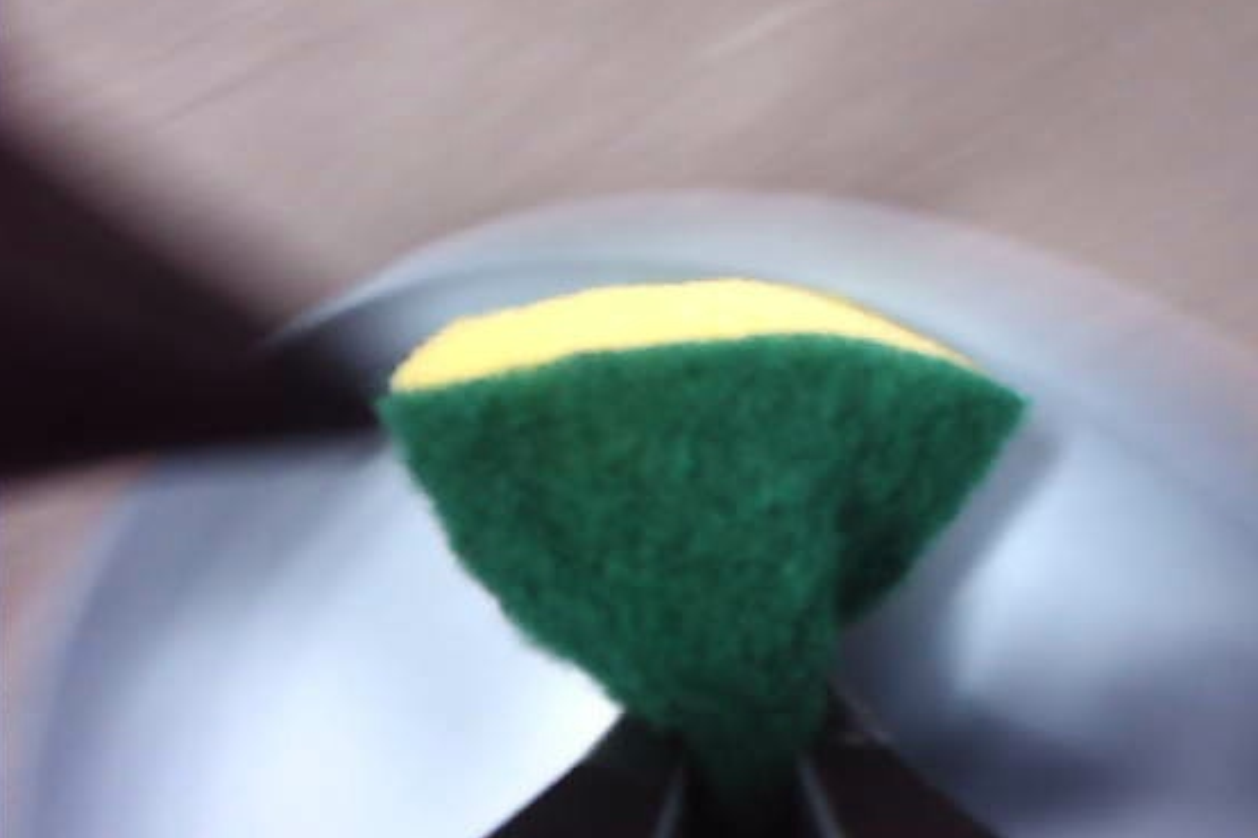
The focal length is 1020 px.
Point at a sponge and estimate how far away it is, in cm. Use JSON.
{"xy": [685, 476], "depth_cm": 10.4}
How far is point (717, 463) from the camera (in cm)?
10.4
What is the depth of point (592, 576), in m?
0.107
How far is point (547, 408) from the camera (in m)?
0.106
